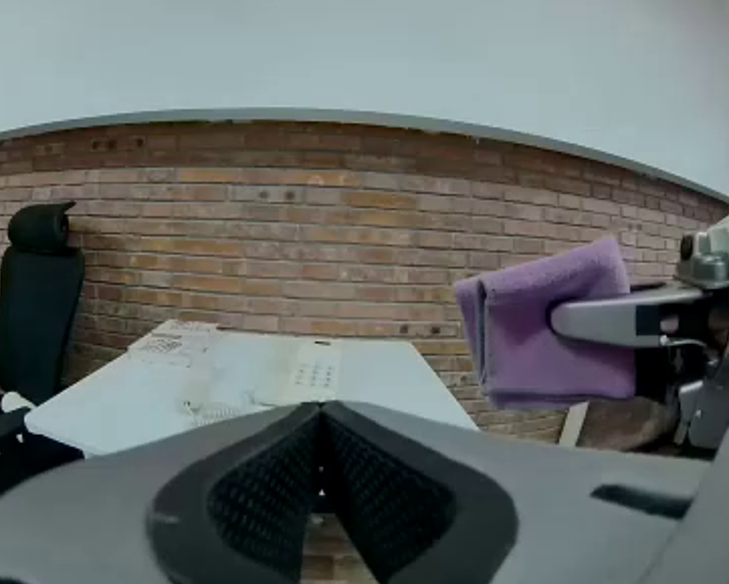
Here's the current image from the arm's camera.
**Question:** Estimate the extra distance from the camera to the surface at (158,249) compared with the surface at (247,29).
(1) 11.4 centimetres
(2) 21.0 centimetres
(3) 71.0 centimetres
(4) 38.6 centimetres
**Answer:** (2) 21.0 centimetres

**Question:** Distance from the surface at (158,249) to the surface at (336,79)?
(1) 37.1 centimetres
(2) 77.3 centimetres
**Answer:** (2) 77.3 centimetres

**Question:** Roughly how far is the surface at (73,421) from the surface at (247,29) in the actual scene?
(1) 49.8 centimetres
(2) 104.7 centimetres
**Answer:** (2) 104.7 centimetres

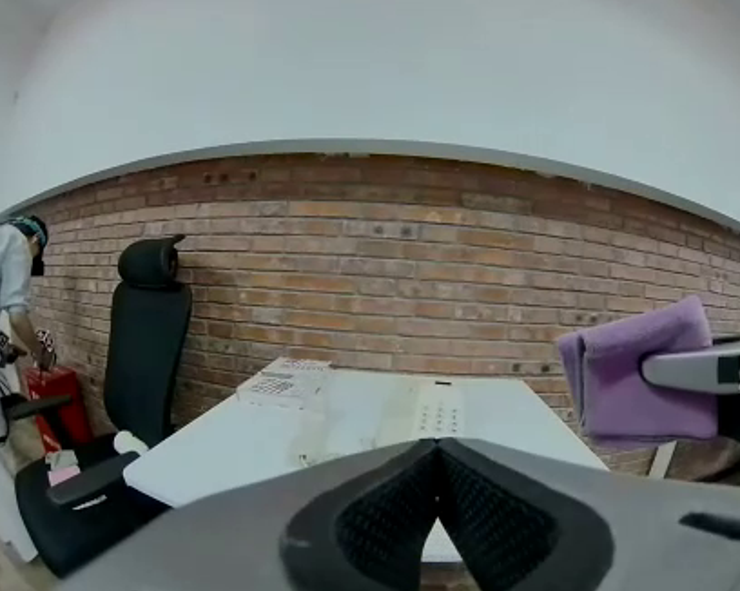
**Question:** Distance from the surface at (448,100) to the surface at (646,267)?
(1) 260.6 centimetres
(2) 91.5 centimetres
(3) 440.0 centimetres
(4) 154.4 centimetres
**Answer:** (2) 91.5 centimetres

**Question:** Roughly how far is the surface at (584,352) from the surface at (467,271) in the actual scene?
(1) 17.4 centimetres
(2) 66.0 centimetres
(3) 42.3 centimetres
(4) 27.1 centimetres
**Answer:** (2) 66.0 centimetres

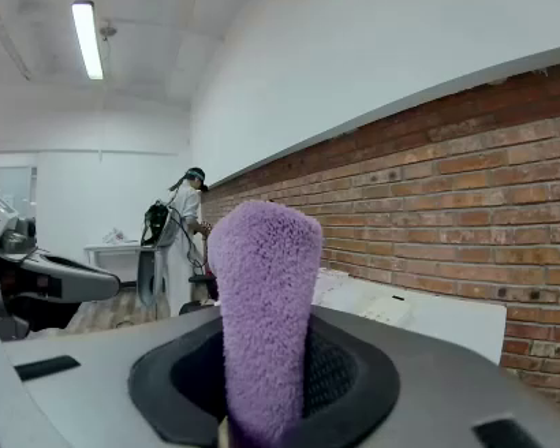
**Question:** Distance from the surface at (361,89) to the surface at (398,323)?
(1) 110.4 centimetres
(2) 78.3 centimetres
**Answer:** (2) 78.3 centimetres

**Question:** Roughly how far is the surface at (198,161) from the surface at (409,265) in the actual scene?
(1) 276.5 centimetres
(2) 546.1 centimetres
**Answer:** (1) 276.5 centimetres

